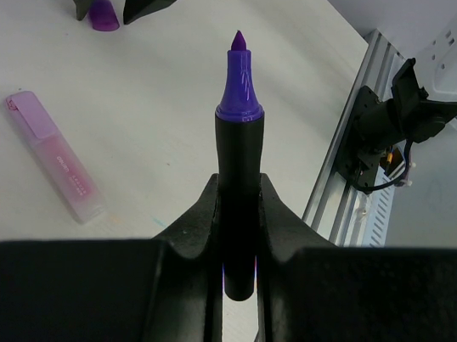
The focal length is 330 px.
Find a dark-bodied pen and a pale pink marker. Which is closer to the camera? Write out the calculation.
Dark-bodied pen: at (239, 148), depth ≈ 10.8 cm
Pale pink marker: at (53, 157), depth ≈ 25.8 cm
Compare the depths: 10.8 < 25.8
Closer: dark-bodied pen
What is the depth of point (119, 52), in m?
0.341
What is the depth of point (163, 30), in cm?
38.4
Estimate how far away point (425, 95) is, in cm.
38.4
